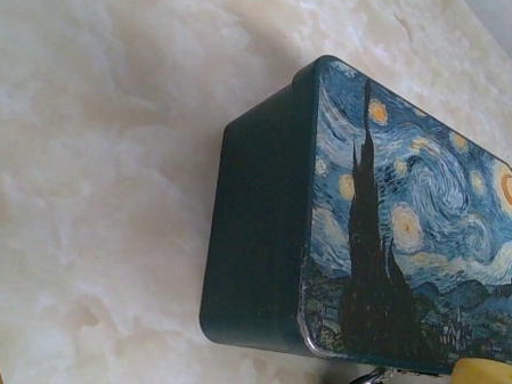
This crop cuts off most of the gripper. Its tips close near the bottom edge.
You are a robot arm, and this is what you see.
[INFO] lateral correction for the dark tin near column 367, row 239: right
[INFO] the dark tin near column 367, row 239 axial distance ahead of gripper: 9.4 centimetres
